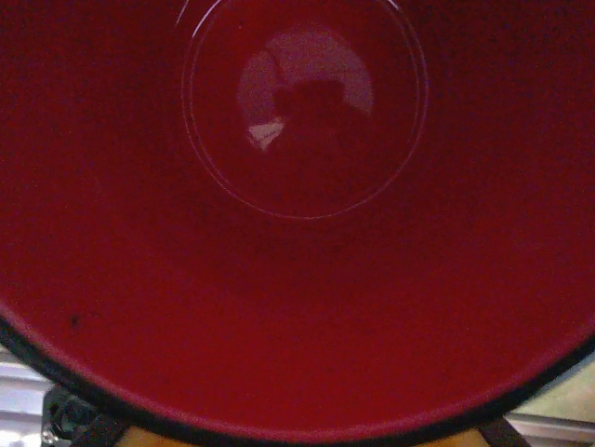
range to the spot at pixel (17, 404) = 11.7 inches
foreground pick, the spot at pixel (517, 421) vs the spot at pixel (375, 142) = the spot at pixel (375, 142)
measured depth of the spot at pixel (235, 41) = 4.5 inches
